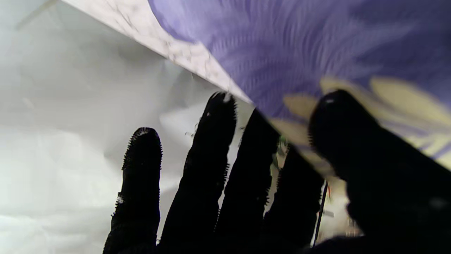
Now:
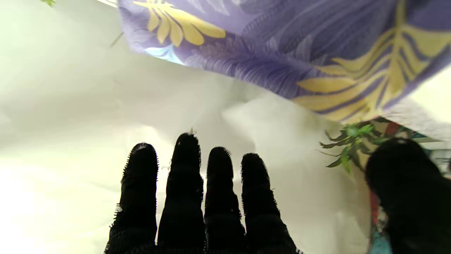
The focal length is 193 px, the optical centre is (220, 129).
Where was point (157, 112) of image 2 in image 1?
[84, 117]
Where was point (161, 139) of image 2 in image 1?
[87, 151]
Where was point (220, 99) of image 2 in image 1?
[160, 103]
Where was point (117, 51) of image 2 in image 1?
[27, 37]
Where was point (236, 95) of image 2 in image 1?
[176, 100]
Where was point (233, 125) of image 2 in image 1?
[172, 130]
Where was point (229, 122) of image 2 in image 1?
[169, 127]
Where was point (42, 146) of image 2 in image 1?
out of view
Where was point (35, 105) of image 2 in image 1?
out of view
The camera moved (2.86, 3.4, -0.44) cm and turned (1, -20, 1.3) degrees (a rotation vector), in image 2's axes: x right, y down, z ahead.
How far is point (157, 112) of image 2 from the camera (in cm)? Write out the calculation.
In image 1: (84, 117)
Lens distortion: small
With the camera's turn undone = (84, 117) rotated by (-1, 20, -1.3) degrees = (168, 124)
Disparity in y = 124 - 112 = 12 px
Pixels from centre = 124 - 129 = -5 px
Depth = (focal length * move down - pixels from centre * move ahead) / disparity = (193 * 3.4 - (-5) * (-0.44)) / 12 = (656.2 - 2.2) / 12 = 654 / 12 = 54.5 cm
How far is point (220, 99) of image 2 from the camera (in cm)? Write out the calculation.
In image 1: (160, 103)
Lens distortion: small
With the camera's turn undone = (160, 103) rotated by (-1, 20, -1.3) degrees = (229, 108)
Disparity in x = 229 - 220 = 9 px, too small to triangulate
Depth by eye: about 67.8 cm
